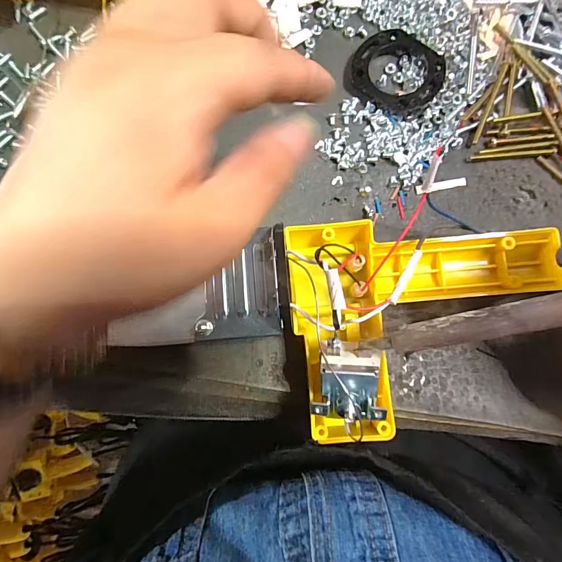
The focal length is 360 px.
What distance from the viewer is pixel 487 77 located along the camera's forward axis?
0.761 feet

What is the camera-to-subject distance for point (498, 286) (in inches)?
7.55

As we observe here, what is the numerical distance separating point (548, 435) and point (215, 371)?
7.76 inches

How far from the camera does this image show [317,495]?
0.529ft

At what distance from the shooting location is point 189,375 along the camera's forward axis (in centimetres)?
21.0

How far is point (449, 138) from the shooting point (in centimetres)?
22.9

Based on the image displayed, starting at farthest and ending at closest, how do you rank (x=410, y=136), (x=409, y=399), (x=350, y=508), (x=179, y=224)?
(x=410, y=136), (x=409, y=399), (x=350, y=508), (x=179, y=224)

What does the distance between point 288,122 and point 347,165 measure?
0.353 feet

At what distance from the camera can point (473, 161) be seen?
0.23 m

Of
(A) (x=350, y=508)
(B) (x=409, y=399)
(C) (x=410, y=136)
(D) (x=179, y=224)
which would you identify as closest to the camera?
(D) (x=179, y=224)

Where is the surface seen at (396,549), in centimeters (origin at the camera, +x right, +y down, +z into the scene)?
(4.6, 10.7, 14.4)

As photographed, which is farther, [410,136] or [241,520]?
[410,136]

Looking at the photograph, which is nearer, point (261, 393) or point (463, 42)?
point (261, 393)

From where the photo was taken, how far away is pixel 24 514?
0.83m

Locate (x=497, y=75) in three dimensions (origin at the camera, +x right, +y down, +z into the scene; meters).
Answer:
(0.138, -0.131, 0.228)

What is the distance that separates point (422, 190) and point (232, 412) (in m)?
0.18

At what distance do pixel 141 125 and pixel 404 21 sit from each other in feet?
0.77

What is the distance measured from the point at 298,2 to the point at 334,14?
0.03m

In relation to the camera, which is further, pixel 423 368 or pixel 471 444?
pixel 471 444

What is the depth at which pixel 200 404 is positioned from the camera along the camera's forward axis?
0.22m

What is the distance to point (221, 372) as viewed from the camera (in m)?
0.21

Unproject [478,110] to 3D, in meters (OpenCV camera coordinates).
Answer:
(0.127, -0.109, 0.231)

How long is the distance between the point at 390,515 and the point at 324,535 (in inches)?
1.21
